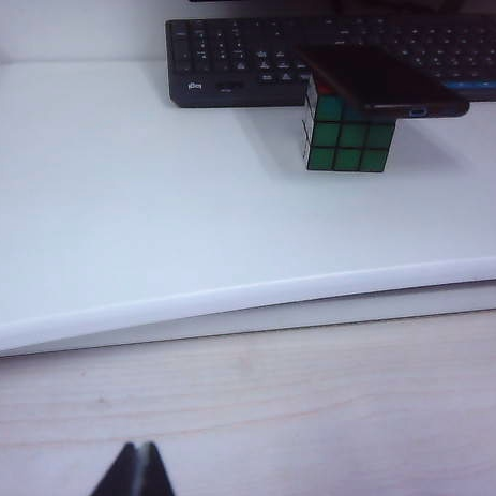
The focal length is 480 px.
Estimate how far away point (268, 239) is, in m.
0.304
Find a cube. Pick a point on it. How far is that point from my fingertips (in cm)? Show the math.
Where the fingertips would meet: pixel (142, 453), depth ≈ 9.5 cm
Cube: pixel (344, 139), depth ≈ 36.2 cm
Forward = object depth − fingertip depth = 36.2 − 9.5 = 26.7 cm
Right of the fingertips ≈ 12.4 cm
Down from the fingertips ≈ -12.6 cm
Distance = √(forward² + right² + down²) = √(26.7² + 12.4² + (-12.6)²) = 32.0 cm
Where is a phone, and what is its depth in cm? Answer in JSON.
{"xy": [381, 86], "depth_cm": 33.3}
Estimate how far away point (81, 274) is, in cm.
27.5
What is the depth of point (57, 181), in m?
0.362
